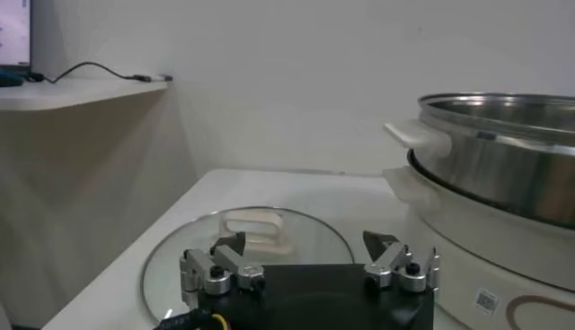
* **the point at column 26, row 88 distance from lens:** 47.6cm
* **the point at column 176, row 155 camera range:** 75.2cm
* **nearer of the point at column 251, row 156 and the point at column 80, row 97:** the point at column 80, row 97
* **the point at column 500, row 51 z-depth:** 57.7cm
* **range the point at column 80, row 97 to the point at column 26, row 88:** 12.0cm
